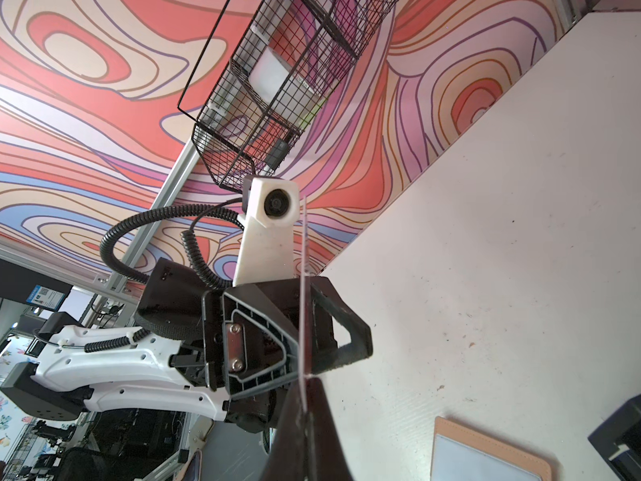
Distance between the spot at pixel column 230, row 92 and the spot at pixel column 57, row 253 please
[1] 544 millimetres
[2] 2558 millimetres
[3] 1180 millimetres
[1]

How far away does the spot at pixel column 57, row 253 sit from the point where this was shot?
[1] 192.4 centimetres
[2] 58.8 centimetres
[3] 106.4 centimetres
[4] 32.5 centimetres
[2]

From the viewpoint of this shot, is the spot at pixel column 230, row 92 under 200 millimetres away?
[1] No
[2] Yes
[1]

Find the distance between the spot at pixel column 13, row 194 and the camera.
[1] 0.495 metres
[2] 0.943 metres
[1]

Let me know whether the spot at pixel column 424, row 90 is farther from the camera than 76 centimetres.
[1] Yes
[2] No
[2]

